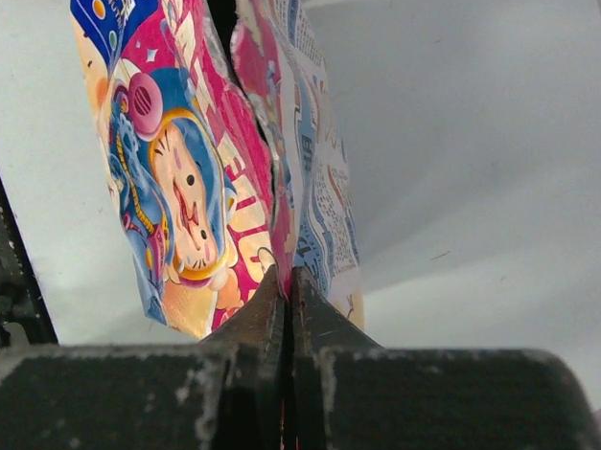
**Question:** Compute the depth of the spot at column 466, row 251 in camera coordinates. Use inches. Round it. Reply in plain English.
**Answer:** Relative to the camera, the spot at column 466, row 251 sits at a depth of 18 inches.

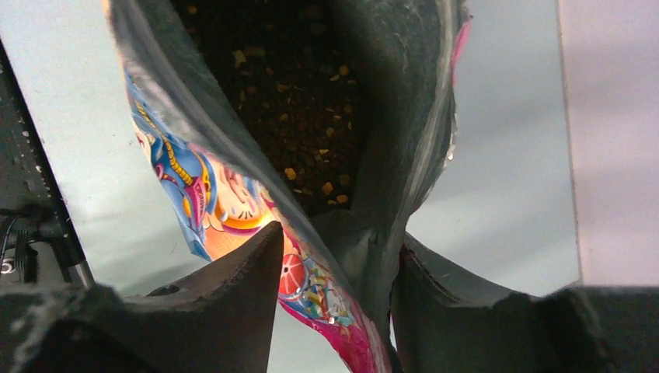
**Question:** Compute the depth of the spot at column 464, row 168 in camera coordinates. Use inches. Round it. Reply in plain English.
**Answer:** Relative to the camera, the spot at column 464, row 168 sits at a depth of 19 inches.

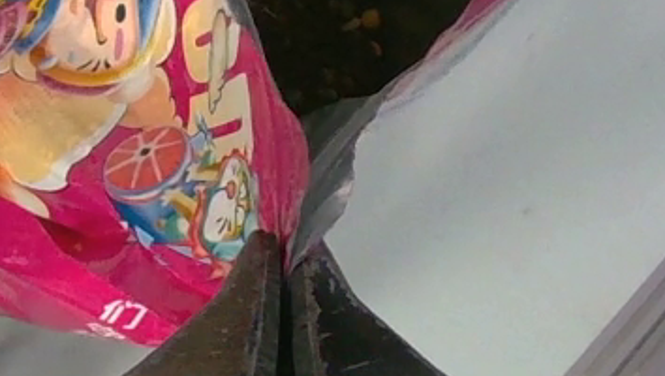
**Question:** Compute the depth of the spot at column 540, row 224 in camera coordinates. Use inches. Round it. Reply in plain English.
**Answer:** Relative to the camera, the spot at column 540, row 224 sits at a depth of 22 inches.

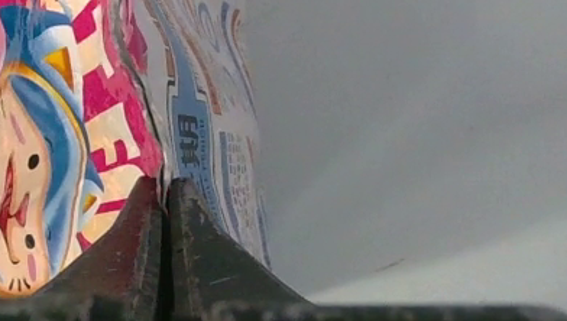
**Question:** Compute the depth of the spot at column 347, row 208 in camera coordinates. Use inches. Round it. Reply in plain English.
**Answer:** Relative to the camera, the spot at column 347, row 208 sits at a depth of 19 inches.

